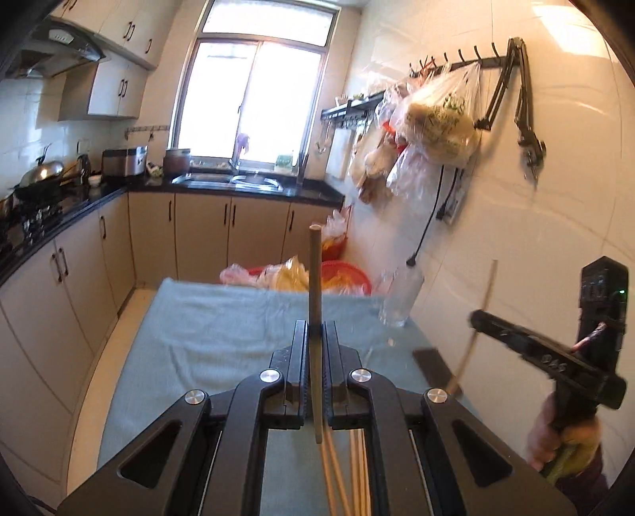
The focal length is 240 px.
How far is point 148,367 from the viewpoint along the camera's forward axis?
1.110ft

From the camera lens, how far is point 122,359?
0.944 meters

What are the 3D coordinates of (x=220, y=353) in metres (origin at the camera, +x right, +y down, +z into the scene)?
(-0.185, 0.173, 0.428)

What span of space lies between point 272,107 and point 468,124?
168.5 centimetres

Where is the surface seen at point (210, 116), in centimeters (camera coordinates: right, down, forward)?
(-86.3, -121.4, 160.6)

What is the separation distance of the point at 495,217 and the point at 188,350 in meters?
0.788

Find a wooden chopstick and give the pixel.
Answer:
(315, 273)

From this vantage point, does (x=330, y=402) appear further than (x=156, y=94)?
No

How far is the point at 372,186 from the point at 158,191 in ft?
4.093

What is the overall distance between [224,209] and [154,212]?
0.482 metres

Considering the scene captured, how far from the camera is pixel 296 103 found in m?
1.701

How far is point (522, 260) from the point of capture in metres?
0.430

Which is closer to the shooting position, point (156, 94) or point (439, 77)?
point (439, 77)

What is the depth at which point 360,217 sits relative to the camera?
1.308m

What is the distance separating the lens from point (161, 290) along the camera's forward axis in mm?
536

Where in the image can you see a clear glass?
[398, 297]

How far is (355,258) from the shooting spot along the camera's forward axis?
1.329 metres

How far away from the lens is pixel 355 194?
1.386 m

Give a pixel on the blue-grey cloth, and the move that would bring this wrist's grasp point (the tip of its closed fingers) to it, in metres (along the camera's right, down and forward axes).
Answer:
[222, 322], offset (-0.207, 0.094, 0.374)

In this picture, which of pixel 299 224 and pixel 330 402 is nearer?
pixel 330 402
